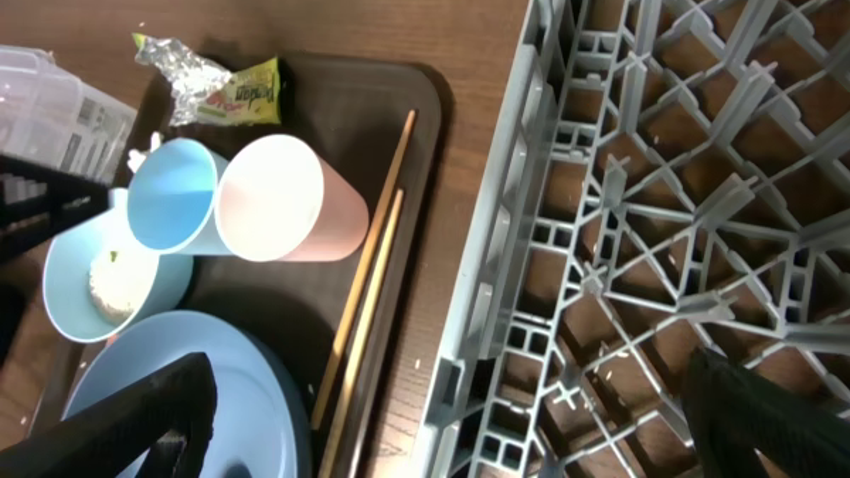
the pinkish cup seen at (291, 213) less than 10 cm from the end effector fingertips
Answer in JSON.
Answer:
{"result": false}
Find the left/right offset of the dishwasher rack seen at (728, 260) relative to the tips of the gripper. I need it in centimeters. Answer in JSON. Positive means right.
Answer:
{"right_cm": 15.7}
Determine if the end effector, advanced 10 cm along its pointing direction, would still be short of the dishwasher rack seen at (728, 260). Answer in JSON.
Answer:
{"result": true}
How much lateral travel brings the tool tip in line with the light-blue cup seen at (180, 172), in centimeters? Answer in JSON. Use signs: + is right.
Answer:
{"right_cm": -18.8}
How far is the light-blue cup seen at (180, 172) in front of your fingers, counting only the direction they point, in centimeters? Answer in JSON.
Answer:
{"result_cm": 22.9}
